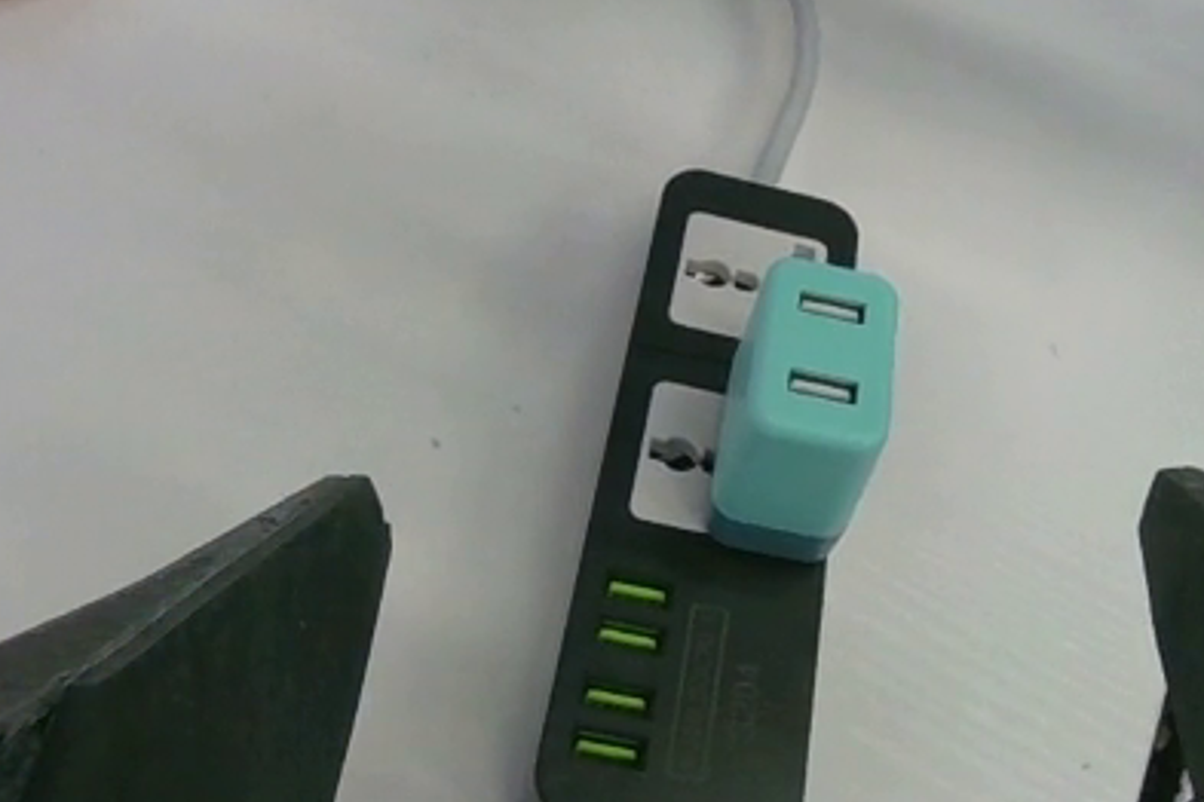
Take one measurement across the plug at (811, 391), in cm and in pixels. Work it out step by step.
True size ≈ 5.6 cm
Endpoints: (779, 554), (836, 266)
Size in the image = √((836 - 779)² + (554 - 266)²) = 294 px
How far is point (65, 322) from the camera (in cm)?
28.9
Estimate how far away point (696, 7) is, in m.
0.399
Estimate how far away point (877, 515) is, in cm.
31.0
